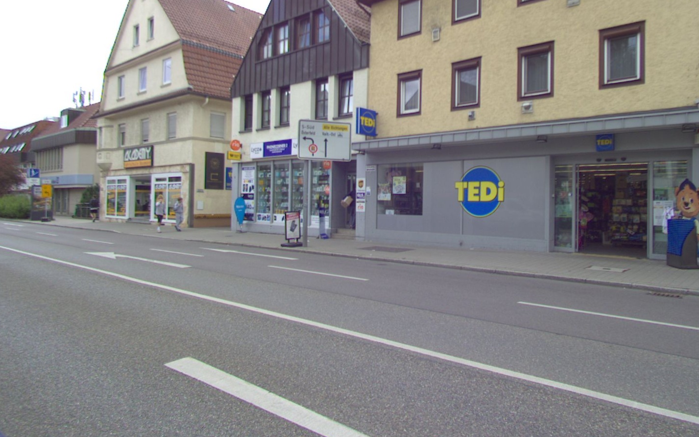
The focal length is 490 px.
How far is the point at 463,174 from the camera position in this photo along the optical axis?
14880 millimetres

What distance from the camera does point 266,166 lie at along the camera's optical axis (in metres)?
22.1

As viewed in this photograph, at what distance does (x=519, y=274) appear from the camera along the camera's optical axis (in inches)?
401

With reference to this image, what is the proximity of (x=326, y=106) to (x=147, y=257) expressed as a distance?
9.52m

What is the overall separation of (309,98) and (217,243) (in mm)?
6630

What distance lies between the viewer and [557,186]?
1314cm

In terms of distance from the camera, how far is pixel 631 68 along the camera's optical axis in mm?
11731

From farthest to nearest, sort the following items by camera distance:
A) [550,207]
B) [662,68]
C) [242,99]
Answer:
[242,99], [550,207], [662,68]

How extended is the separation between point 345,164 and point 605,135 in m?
10.1

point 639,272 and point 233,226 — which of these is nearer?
point 639,272

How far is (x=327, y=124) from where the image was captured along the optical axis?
1574 cm

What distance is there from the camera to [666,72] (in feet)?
36.1

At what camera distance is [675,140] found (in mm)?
10868

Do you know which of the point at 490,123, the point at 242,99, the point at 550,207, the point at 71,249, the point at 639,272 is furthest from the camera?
the point at 242,99

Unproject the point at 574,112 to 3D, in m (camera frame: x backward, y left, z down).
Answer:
(-12.52, -5.95, -2.72)

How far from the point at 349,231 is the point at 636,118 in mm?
10710

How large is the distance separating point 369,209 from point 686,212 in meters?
9.84

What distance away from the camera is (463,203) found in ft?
48.8

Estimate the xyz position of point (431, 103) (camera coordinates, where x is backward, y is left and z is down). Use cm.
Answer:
(-1574, -268, -366)

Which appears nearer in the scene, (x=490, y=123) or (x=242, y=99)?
(x=490, y=123)

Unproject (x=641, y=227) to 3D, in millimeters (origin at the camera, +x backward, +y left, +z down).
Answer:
(-14840, -9101, 263)

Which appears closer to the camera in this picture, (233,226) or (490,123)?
(490,123)

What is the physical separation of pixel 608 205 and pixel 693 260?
338 inches
